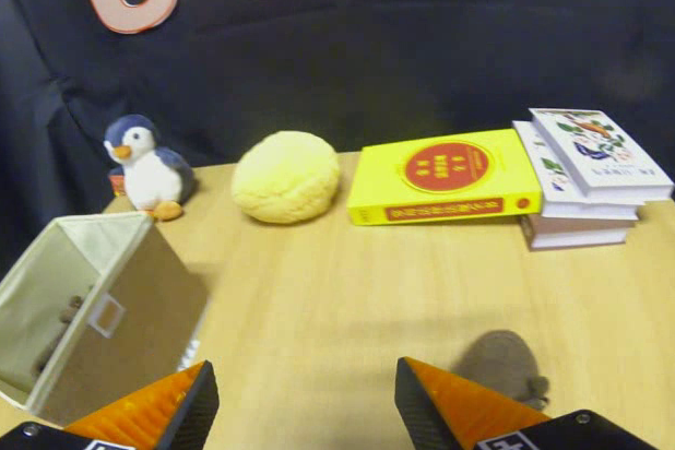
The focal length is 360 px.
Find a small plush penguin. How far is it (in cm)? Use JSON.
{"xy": [160, 181], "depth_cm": 63.7}
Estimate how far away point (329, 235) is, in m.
0.525
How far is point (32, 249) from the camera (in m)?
0.391
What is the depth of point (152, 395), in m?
0.107
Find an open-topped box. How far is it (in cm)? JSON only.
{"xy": [145, 320], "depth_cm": 34.6}
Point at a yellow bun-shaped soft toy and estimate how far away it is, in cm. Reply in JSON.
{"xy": [286, 176], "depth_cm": 50.7}
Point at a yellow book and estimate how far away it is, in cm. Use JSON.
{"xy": [461, 176], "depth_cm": 47.4}
